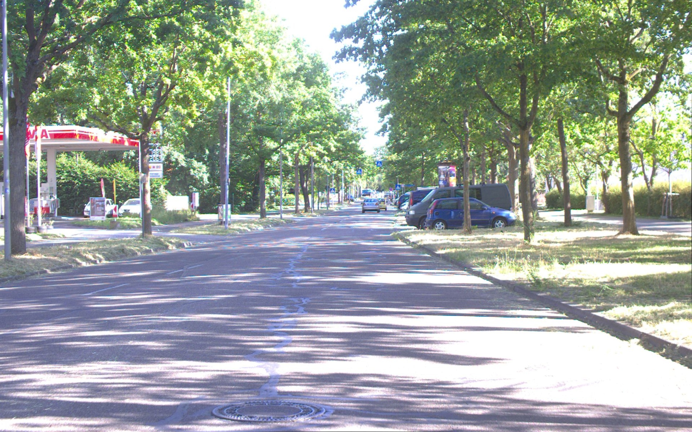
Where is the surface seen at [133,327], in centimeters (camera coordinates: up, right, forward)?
(-133, -242, 1424)

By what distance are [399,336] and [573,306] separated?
166 inches

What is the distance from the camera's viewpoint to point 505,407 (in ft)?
29.6

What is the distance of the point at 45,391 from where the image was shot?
31.1 feet

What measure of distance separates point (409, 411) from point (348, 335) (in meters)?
4.68

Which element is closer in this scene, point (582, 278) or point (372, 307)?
point (372, 307)

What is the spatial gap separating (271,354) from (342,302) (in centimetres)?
563

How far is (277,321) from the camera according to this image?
14.8 meters

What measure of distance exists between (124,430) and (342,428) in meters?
1.41

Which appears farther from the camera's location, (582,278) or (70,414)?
(582,278)

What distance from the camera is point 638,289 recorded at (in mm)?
18056

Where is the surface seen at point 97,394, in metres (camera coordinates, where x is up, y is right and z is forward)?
(-1.39, -1.88, 9.43)

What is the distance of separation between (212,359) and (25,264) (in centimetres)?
1780

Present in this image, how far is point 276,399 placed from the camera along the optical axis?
921 centimetres

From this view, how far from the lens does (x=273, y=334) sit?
1343 centimetres

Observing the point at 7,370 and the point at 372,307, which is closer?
the point at 7,370

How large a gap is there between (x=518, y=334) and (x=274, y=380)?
4406 millimetres

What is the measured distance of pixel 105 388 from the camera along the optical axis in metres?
9.68

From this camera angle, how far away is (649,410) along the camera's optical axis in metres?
8.94

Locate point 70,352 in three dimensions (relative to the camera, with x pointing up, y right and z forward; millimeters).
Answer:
(-1372, -2687, 12126)

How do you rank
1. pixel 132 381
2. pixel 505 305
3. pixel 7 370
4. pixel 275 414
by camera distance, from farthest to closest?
pixel 505 305, pixel 7 370, pixel 132 381, pixel 275 414

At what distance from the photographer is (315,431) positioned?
8.00 meters

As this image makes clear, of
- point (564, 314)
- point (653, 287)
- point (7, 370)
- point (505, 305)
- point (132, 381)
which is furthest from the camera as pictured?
point (653, 287)
